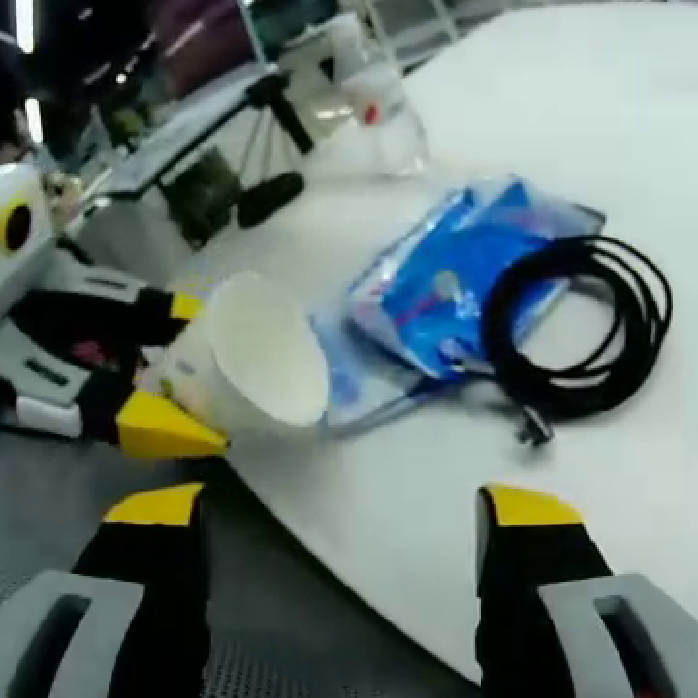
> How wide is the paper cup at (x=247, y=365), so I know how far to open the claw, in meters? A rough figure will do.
0.07m.
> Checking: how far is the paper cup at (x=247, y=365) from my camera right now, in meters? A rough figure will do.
0.16m.
